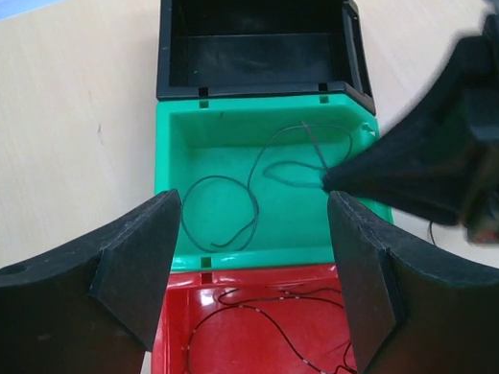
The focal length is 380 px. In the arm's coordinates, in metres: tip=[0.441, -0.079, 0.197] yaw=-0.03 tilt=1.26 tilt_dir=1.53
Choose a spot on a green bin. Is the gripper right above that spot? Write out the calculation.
Green bin: at (162, 161)
Going straight down, the gripper lands at: (255, 253)
Offset right in the picture: about -0.064 m
Offset up in the picture: about 0.052 m
Picture right, in the arm's axes = (cos(yaw), sin(yaw)) = (cos(-0.03), sin(-0.03)) = (1.000, -0.030)
Picture up, in the arm's axes = (-sin(yaw), cos(yaw)) = (0.030, 1.000)
Move = offset right * picture right + offset up * picture up = -0.064 * (1.000, -0.030) + 0.052 * (0.030, 1.000) = (-0.062, 0.054) m
Goal = tip + move = (0.441, -0.079) + (-0.062, 0.054) = (0.379, -0.025) m
Length of the move = sqrt((-0.062)^2 + 0.054^2) = 0.082 m
Lined up (within 0.02 m)? 0.082 >= 0.02, so no
